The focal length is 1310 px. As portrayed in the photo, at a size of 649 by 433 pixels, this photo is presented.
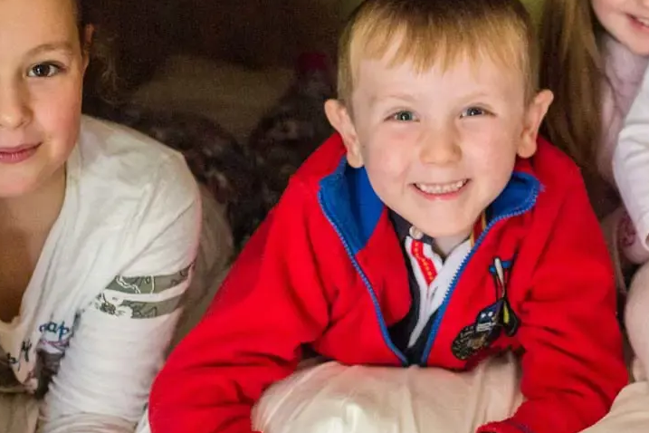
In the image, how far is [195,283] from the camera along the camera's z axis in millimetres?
1597

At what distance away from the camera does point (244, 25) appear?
2.36m

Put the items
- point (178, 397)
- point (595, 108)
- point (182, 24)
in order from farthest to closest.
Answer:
point (182, 24), point (595, 108), point (178, 397)

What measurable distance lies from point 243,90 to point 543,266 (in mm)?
908

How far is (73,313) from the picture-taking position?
137cm

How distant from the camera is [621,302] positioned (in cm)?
156

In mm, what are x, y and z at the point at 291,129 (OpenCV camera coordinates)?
(-46, -122, 1866)

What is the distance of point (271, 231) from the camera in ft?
4.25

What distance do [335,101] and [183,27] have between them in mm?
1143

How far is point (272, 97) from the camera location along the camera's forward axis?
2.09m

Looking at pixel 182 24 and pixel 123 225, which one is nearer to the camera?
pixel 123 225

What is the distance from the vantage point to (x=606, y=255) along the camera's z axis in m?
1.33

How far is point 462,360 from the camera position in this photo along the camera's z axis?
1371 millimetres

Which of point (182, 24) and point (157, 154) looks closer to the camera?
point (157, 154)

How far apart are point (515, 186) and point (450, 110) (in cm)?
12

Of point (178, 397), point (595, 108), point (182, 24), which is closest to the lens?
point (178, 397)

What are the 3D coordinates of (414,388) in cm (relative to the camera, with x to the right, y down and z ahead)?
(9, 17, 130)

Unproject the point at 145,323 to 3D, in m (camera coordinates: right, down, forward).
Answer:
(-0.18, 0.11, 1.35)

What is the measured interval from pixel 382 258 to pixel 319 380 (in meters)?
0.14

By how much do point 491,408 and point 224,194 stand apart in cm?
58

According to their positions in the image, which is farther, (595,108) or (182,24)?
(182,24)

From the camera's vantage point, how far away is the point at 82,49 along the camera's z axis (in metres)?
1.32

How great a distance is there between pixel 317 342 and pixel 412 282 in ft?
0.39
